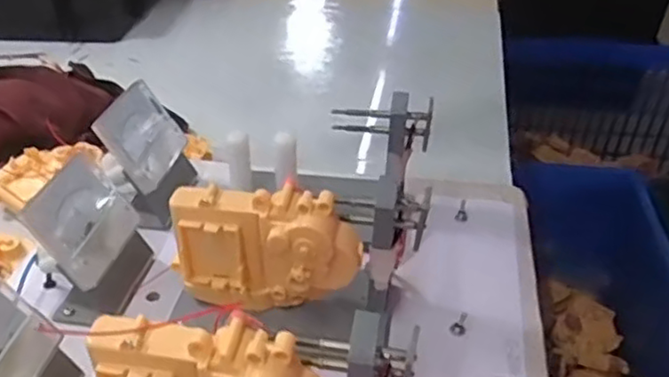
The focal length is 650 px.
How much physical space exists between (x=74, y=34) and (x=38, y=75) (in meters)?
0.252

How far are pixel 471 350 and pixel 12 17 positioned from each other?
789 mm

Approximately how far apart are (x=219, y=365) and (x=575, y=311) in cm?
97.3

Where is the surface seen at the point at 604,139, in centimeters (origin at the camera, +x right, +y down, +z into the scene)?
(72.2, -12.5, 188.1)

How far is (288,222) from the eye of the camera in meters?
0.322

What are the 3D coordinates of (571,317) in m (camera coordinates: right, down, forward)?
(0.380, 0.214, 1.093)

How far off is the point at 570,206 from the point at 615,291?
16.3 centimetres

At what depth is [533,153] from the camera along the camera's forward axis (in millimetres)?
1803

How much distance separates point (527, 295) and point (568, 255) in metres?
0.879

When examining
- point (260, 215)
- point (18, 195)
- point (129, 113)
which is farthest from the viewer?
point (18, 195)

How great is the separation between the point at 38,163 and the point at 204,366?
40.4 centimetres

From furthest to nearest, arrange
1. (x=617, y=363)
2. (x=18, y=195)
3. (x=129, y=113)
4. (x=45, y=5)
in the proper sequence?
(x=617, y=363) → (x=45, y=5) → (x=18, y=195) → (x=129, y=113)

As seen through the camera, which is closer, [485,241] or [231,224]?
[231,224]

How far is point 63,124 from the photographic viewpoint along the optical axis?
60.2 centimetres

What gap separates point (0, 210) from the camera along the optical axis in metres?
0.552

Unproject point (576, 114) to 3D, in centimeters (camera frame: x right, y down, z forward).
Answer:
(64.3, -19.2, 187.3)

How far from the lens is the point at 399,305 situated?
0.384 metres

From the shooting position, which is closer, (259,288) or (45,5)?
(259,288)

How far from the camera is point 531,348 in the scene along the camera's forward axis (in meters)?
0.357

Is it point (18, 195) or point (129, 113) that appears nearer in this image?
point (129, 113)

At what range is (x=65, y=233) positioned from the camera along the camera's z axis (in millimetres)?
339

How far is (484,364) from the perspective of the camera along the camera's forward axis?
348 mm

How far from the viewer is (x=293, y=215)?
1.059 ft
